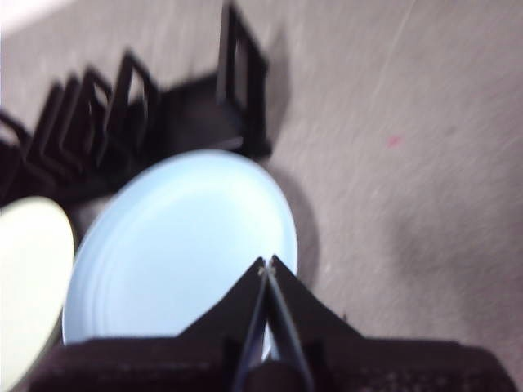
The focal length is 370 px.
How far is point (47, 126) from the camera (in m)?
0.353
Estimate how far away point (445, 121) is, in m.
0.265
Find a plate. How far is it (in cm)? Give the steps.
Pixel: (182, 232)
Edge pixels: (66, 301), (280, 189)
Apparent size = sqrt((280 - 66)^2 + (301 - 189)^2) = 242 px
Physical size ≈ 19.6 cm
Depth = focal length * physical size / apparent size = 370 * 19.6 / 242 = 30.0 cm
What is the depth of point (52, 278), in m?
0.359
